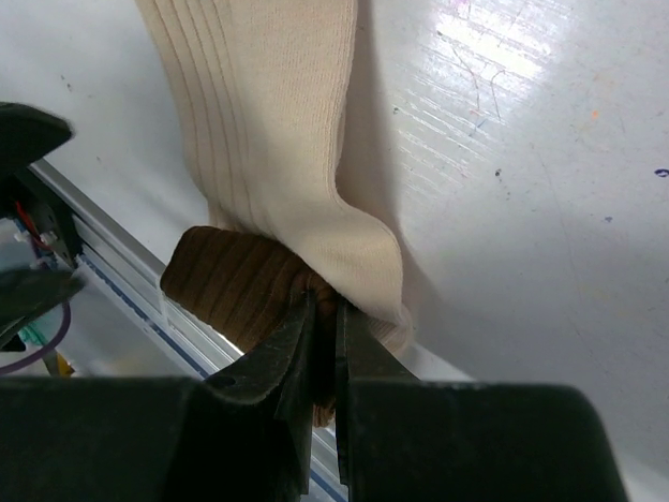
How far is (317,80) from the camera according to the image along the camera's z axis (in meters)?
0.105

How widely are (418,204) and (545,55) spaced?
0.047 meters

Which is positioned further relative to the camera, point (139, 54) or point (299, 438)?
point (139, 54)

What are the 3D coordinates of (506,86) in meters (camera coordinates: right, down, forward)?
(0.036, -0.034, 0.085)

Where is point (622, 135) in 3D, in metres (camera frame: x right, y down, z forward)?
(0.054, -0.022, 0.077)

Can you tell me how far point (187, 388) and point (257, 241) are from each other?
0.382ft

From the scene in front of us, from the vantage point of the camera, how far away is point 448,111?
96 mm

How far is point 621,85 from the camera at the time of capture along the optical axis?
73 millimetres

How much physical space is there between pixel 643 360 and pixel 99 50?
22.0cm

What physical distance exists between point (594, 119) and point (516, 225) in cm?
2.9

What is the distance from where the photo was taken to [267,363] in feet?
0.278

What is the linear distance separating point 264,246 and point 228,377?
76 mm

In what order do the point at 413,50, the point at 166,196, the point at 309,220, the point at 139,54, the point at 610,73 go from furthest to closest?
the point at 166,196 → the point at 139,54 → the point at 309,220 → the point at 413,50 → the point at 610,73

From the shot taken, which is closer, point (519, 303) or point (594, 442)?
point (594, 442)

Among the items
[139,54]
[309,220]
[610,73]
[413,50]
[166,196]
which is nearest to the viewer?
[610,73]

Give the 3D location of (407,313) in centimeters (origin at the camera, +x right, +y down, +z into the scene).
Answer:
(2.4, 2.0, 13.6)

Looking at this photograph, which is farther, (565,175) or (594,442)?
(565,175)

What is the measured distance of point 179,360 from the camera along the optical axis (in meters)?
0.310

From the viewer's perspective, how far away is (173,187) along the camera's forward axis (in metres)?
0.197

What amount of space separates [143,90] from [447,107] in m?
0.132

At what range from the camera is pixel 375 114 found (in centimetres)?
10.9

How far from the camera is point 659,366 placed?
0.095 meters

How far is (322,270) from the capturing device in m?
0.135
